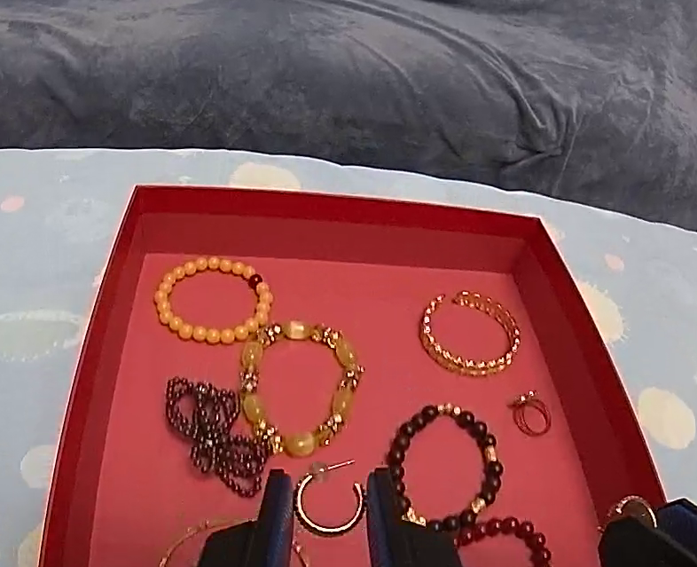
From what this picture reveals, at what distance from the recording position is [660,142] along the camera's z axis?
0.857 m

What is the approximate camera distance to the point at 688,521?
0.374 ft

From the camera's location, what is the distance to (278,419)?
24.7cm

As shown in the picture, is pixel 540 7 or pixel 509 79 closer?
pixel 509 79

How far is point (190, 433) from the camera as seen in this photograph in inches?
8.88

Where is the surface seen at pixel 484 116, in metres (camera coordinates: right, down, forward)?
(0.213, -0.265, 0.815)

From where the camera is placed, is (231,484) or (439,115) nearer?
(231,484)

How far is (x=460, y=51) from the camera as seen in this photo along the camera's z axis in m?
0.819

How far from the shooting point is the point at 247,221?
0.304m

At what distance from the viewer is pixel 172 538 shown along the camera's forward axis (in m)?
0.196

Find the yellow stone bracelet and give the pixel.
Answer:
(299, 401)

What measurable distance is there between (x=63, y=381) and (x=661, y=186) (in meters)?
0.997

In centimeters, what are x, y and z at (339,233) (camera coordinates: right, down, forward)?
(-0.5, -2.9, 31.8)

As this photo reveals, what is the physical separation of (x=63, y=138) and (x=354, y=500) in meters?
0.753

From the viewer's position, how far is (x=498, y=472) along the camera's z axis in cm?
23.9

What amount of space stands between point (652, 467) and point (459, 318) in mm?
144

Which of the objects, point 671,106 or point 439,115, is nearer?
point 439,115

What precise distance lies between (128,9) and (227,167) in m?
0.627
